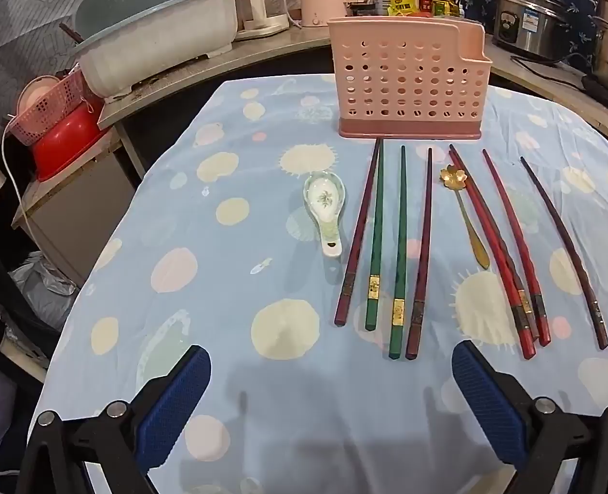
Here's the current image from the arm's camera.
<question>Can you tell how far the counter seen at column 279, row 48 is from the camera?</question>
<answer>54.4 cm</answer>
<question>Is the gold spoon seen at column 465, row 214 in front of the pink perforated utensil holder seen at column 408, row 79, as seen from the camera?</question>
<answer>Yes</answer>
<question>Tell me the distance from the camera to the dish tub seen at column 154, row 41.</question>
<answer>47.7 cm</answer>
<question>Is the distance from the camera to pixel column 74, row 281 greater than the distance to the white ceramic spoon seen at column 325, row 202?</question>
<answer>Yes</answer>
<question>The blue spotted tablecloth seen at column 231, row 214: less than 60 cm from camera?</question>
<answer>Yes</answer>
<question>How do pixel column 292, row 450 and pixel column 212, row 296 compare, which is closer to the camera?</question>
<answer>Pixel column 292, row 450</answer>
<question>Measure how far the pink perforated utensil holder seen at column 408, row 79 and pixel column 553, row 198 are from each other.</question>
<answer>20.5 cm</answer>
